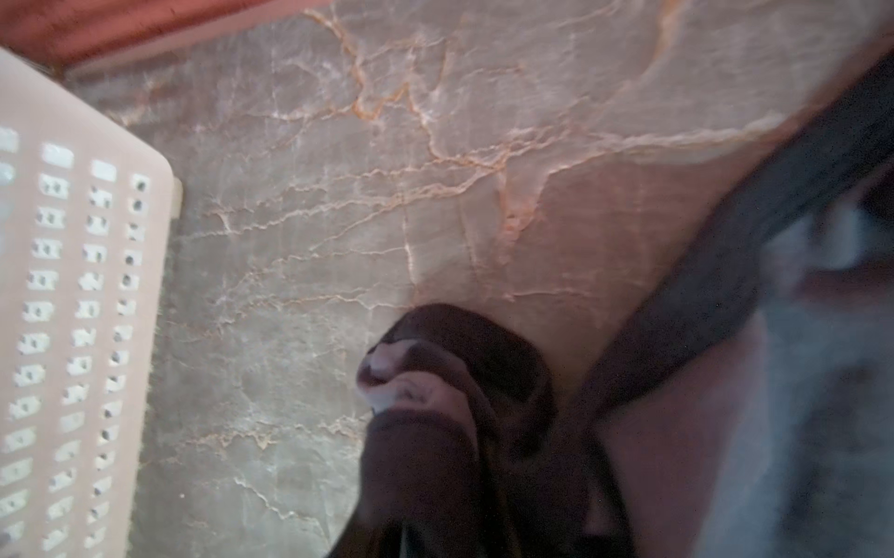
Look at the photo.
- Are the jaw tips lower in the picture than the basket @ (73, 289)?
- yes
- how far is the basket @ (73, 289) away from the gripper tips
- about 6.0 in
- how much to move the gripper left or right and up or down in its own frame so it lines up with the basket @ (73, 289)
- left by 5.6 in / up by 1.1 in
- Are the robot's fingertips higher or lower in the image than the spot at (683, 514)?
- higher
